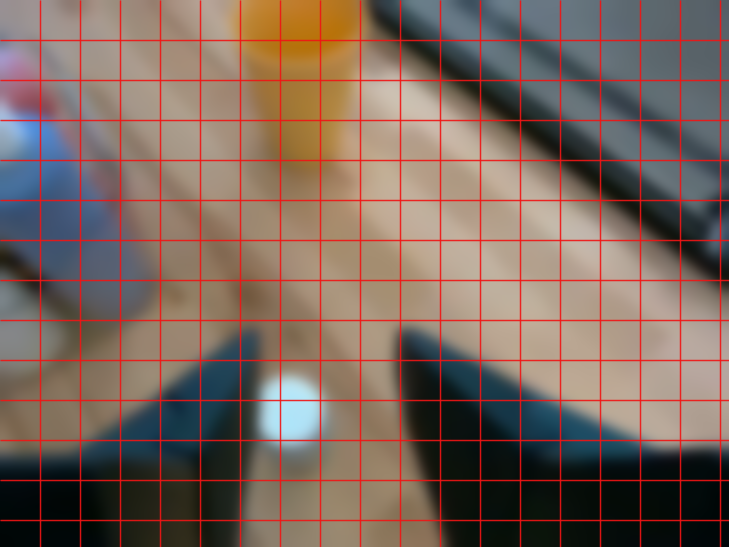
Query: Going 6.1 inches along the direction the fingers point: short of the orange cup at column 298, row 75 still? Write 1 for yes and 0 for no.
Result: 1
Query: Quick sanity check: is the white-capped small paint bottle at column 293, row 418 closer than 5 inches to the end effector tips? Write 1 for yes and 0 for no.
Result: 1
